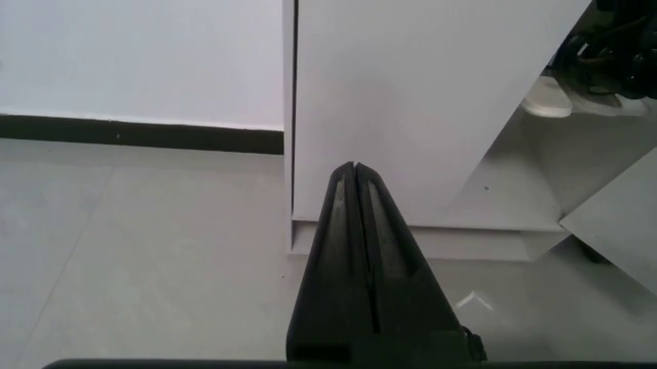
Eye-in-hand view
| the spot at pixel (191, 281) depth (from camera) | 60 cm. |
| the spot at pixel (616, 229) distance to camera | 51 cm. |
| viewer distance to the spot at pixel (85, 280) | 58 cm. |
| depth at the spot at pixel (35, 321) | 54 cm. |
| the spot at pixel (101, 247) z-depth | 61 cm. |
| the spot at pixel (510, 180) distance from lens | 62 cm. |
